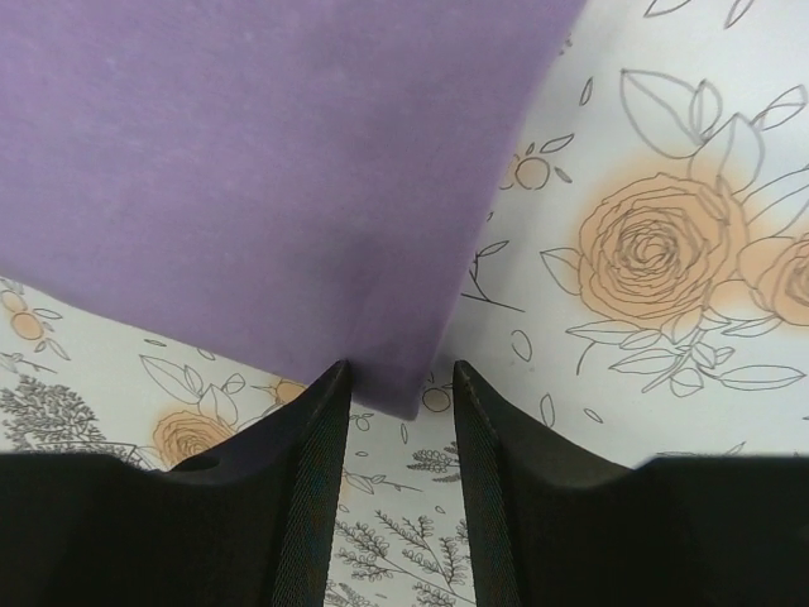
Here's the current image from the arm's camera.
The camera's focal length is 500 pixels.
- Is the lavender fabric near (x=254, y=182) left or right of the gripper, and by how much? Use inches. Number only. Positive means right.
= -1.5
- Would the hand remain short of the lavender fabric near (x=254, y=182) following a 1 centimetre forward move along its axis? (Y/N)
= Y
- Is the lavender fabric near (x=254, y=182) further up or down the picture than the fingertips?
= up
